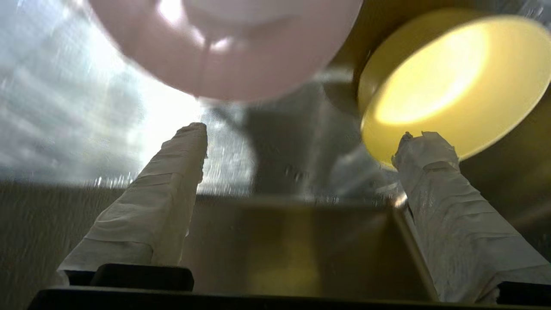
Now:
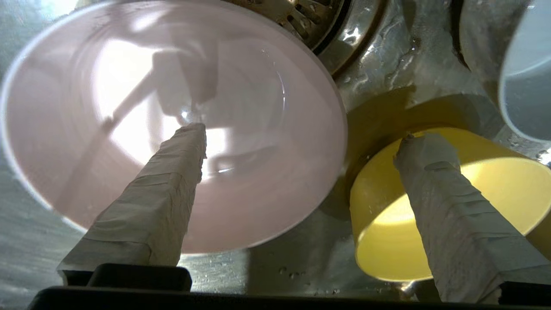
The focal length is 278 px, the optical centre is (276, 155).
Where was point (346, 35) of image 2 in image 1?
out of view
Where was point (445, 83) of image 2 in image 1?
out of view
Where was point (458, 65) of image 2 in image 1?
out of view
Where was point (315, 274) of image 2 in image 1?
[318, 176]
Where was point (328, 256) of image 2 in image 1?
[332, 158]
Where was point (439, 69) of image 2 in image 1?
out of view
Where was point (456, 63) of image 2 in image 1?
out of view
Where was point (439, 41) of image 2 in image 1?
out of view
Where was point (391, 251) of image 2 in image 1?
[394, 143]
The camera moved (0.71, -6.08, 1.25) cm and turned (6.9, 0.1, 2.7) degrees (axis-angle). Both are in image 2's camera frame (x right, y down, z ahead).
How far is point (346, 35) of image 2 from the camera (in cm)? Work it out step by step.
Match in image 1: out of view, so can't triangulate
Depth by eye ≈ 13.8 cm
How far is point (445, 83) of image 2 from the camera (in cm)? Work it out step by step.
Match in image 1: out of view, so can't triangulate
Depth by eye ≈ 16.5 cm
